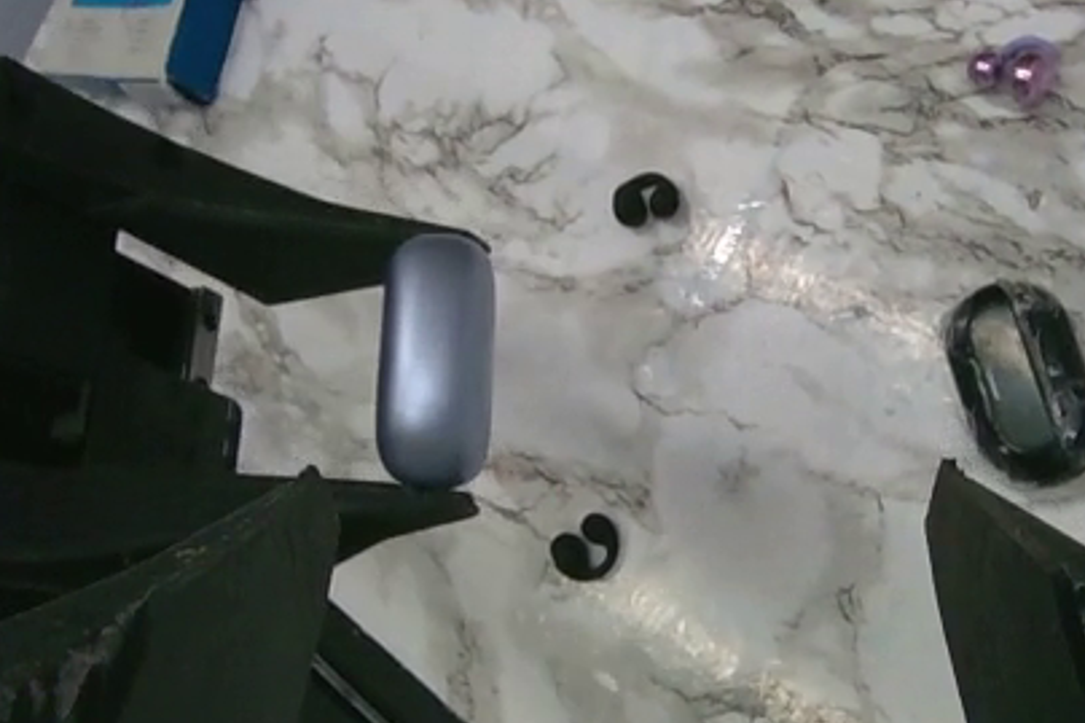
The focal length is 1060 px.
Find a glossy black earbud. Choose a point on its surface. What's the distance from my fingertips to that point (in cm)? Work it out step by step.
Where the fingertips would meet: pixel (627, 497), depth ≈ 14.9 cm
Glossy black earbud: pixel (570, 555), depth ≈ 40.1 cm
Ahead = object depth - fingertip depth = 40.1 - 14.9 = 25.2 cm
Right of the fingertips ≈ -3.2 cm
Down from the fingertips ≈ 5.5 cm
Distance = √(ahead² + right² + down²) = √(25.2² + (-3.2)² + 5.5²) = 26.0 cm
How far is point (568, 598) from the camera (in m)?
0.407
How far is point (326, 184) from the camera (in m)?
0.513
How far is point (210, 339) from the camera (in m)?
0.301
